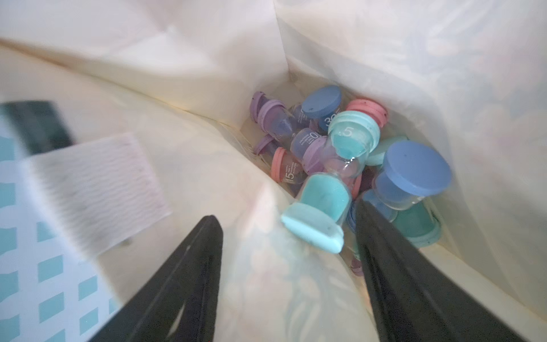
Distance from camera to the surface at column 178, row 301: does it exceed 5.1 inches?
no
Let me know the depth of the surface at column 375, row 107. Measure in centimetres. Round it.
17 centimetres
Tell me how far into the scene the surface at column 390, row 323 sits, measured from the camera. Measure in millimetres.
69 millimetres
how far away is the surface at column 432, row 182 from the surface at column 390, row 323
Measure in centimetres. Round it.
9 centimetres
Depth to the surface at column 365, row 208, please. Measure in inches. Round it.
4 inches
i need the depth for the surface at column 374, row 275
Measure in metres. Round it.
0.08 metres
